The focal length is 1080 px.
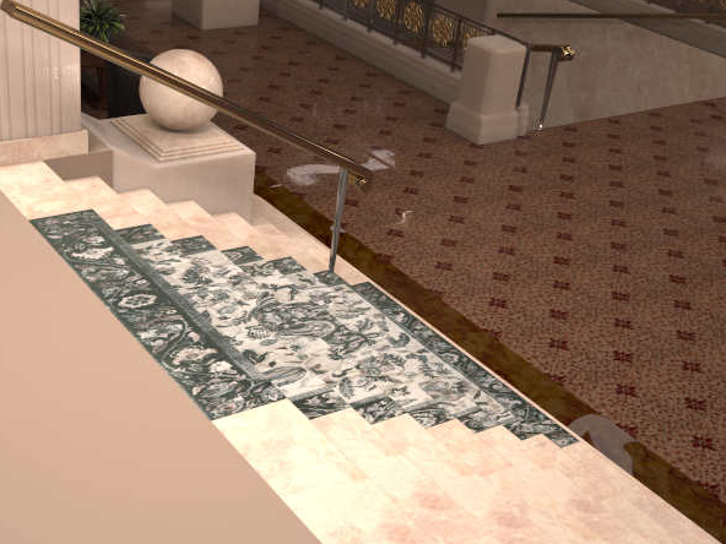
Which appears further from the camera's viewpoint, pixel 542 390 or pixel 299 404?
pixel 542 390

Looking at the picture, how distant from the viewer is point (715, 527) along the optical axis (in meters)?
5.23

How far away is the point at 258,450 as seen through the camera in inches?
148

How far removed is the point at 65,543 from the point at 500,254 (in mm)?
4842

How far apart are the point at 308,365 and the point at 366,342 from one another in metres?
0.77

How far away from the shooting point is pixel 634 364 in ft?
21.3

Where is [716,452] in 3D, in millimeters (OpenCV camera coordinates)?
(1854, 955, 5780)

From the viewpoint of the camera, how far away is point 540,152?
9.43 m

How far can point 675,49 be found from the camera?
13266mm

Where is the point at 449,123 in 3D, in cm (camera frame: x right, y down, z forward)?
(75, -130, 966)

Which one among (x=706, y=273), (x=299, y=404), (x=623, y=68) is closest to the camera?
(x=299, y=404)

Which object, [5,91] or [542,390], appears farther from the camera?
[542,390]

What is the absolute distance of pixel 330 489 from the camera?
3.61 metres

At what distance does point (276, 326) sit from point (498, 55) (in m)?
4.83

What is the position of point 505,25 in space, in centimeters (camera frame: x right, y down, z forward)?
(197, -343, 1543)

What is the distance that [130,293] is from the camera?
460 centimetres

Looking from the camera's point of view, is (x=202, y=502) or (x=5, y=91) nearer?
(x=202, y=502)

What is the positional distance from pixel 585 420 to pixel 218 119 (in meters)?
4.68

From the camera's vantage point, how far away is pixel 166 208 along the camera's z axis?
5992 mm

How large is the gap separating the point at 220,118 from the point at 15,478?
619 cm

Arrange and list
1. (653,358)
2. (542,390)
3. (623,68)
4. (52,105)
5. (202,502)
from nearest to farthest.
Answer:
(202,502) → (52,105) → (542,390) → (653,358) → (623,68)

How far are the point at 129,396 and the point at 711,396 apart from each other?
12.1 ft

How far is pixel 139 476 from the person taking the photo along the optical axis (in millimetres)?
3544
